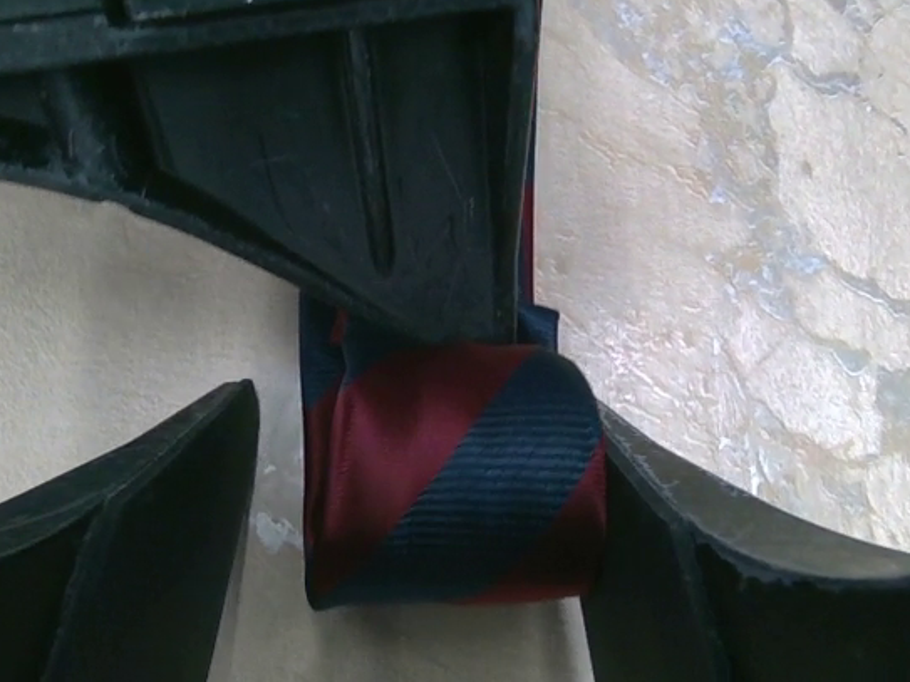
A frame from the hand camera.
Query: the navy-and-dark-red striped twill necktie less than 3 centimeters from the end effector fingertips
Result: no
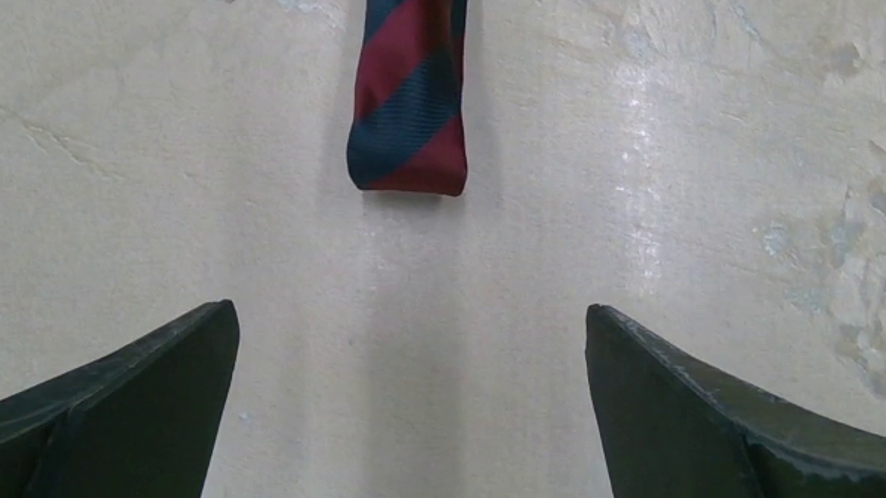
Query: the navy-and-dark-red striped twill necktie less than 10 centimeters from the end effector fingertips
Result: yes
